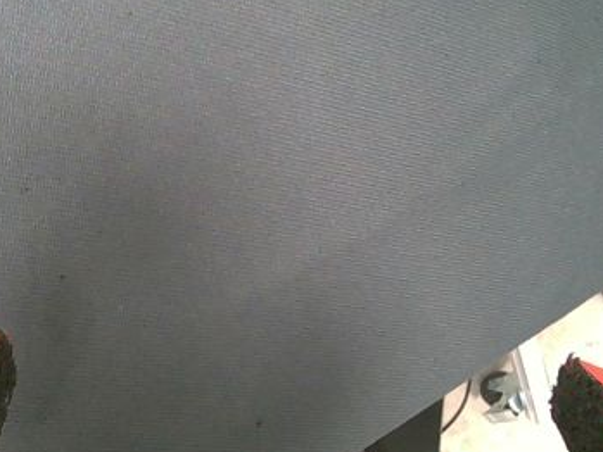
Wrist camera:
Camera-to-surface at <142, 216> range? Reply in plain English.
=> By my estimate, the surface at <142, 216> is 17.2cm from the camera.
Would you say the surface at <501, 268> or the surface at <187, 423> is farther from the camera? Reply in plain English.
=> Of the surface at <501, 268> and the surface at <187, 423>, the more distant from the viewpoint is the surface at <501, 268>.
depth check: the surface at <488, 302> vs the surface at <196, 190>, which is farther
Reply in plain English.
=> Of the surface at <488, 302> and the surface at <196, 190>, the more distant from the viewpoint is the surface at <488, 302>.
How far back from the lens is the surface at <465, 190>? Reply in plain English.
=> The scene depth at the surface at <465, 190> is 21.6cm.
